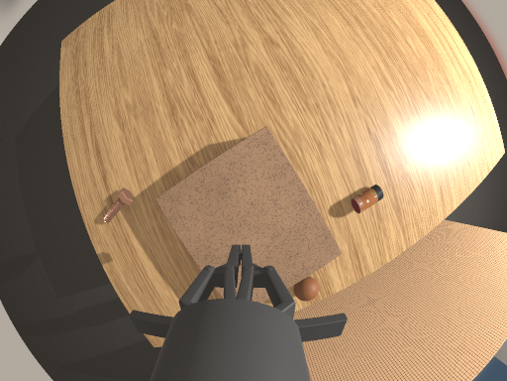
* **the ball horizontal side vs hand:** right
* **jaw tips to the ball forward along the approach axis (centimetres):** 6.5
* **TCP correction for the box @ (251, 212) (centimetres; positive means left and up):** (-0.9, +0.8)
